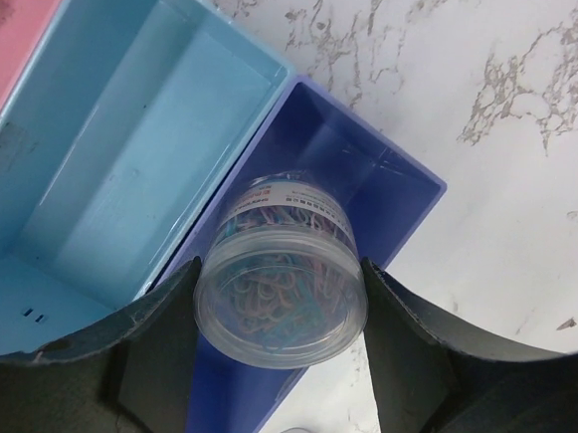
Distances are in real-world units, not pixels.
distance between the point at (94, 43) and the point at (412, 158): 13 cm
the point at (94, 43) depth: 15 cm
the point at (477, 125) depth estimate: 22 cm
